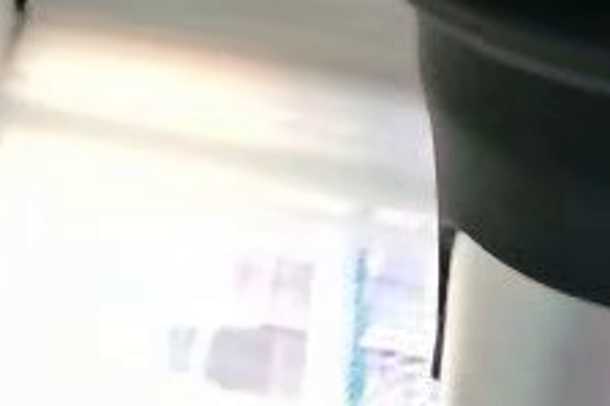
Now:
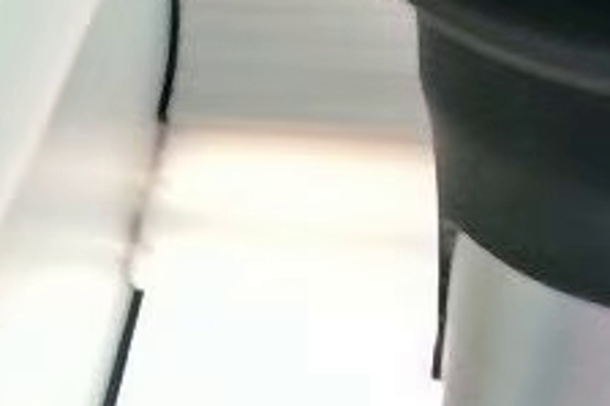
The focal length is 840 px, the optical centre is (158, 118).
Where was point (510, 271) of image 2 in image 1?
on the gripper
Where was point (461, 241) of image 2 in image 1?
on the gripper
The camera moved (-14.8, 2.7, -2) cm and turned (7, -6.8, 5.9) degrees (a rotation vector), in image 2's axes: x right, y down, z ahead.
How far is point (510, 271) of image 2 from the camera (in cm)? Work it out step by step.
Same point in image 1: it moves with the camera, so can't triangulate
Depth ≈ 6.2 cm
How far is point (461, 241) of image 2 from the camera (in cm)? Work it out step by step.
Same point in image 1: it moves with the camera, so can't triangulate
Depth ≈ 6.5 cm
